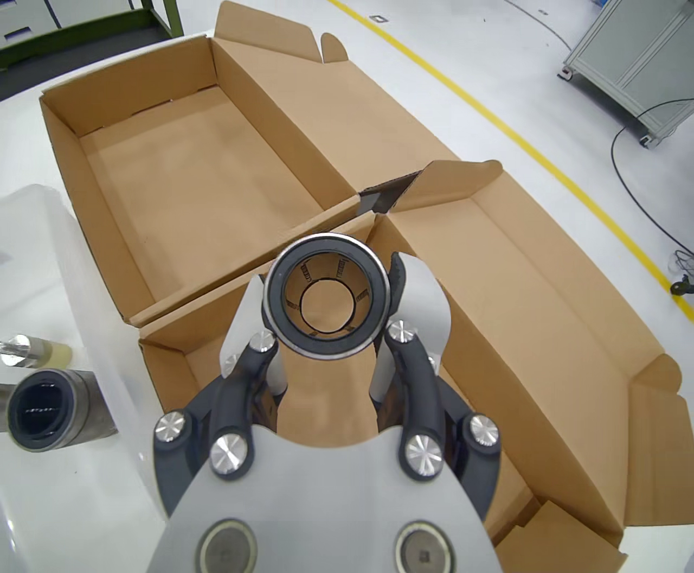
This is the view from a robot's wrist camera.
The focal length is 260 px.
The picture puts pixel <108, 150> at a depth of 0.311 m.
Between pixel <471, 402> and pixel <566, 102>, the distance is 2.569 m.
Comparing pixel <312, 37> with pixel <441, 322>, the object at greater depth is pixel <312, 37>.
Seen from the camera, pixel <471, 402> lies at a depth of 0.245 m.
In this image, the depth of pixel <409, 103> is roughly 1.411 m.
